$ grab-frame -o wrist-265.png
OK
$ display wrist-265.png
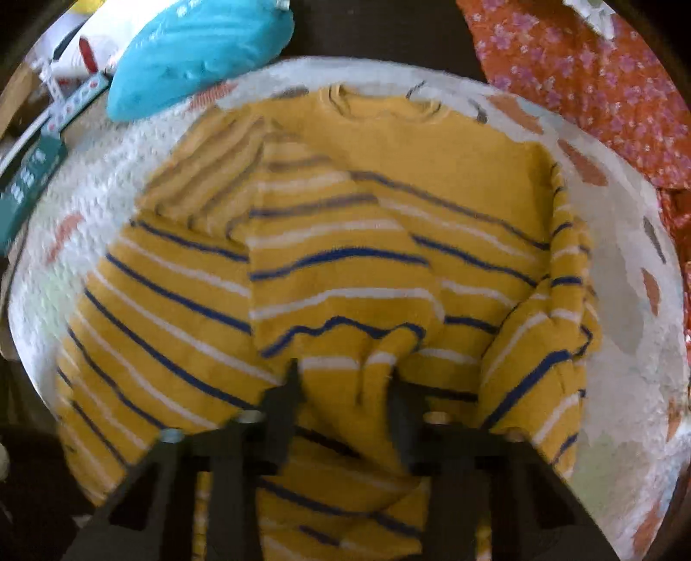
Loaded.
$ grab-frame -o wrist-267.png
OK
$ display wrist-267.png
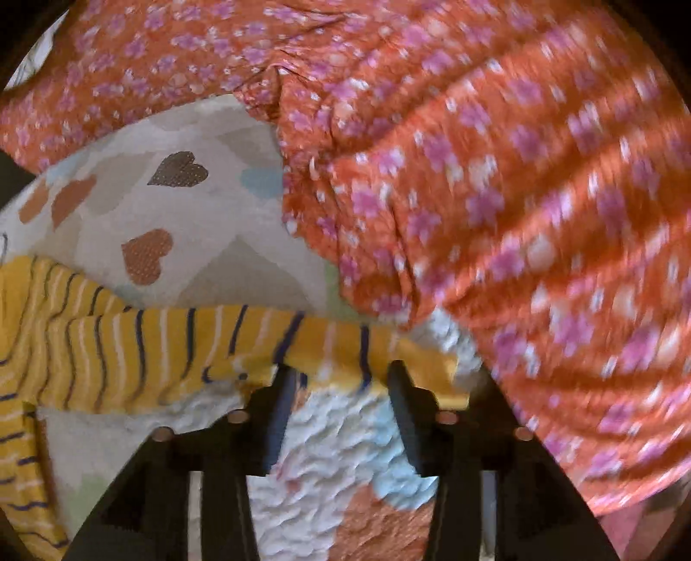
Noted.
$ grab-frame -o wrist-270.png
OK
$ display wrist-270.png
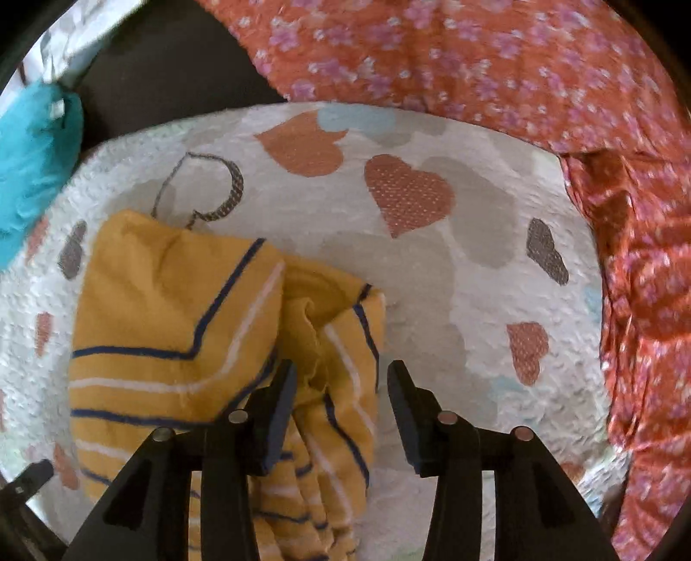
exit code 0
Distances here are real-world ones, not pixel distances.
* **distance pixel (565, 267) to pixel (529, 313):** 4 inches.
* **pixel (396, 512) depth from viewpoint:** 6 inches.
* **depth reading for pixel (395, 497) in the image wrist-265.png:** 4 inches.
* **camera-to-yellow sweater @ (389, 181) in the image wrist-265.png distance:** 7 inches.
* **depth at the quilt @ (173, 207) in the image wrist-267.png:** 10 inches.
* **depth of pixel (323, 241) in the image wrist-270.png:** 8 inches.
